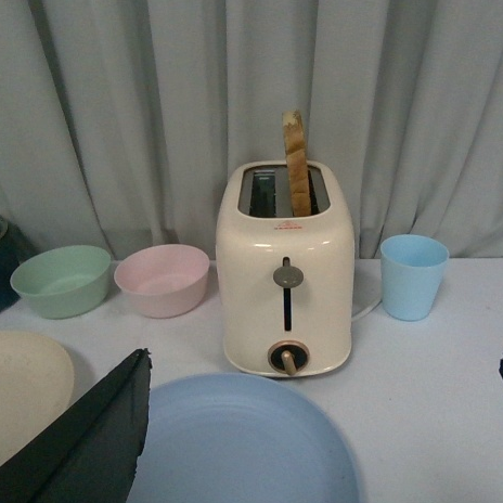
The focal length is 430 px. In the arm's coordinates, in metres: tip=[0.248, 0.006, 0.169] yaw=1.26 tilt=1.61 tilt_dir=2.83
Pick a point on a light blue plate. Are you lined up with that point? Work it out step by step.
Light blue plate: pixel (235, 441)
Where the gripper would land if lowered straight down: below the picture
Gap right in the picture ≈ -0.049 m
Gap up in the picture ≈ 0.178 m
Picture right, in the arm's axes = (cos(yaw), sin(yaw)) = (cos(1.26), sin(1.26)) = (0.306, 0.952)
Picture up, in the arm's axes = (-sin(yaw), cos(yaw)) = (-0.952, 0.306)
Move = gap right * picture right + gap up * picture up = -0.049 * (0.306, 0.952) + 0.178 * (-0.952, 0.306) = (-0.184, 0.008) m
Goal = tip + move = (0.248, 0.006) + (-0.184, 0.008) = (0.064, 0.014) m
Distance to move = sqrt((-0.184)^2 + 0.008^2) = 0.184 m
Lined up (within 0.02 m)? 0.184 >= 0.02, so no
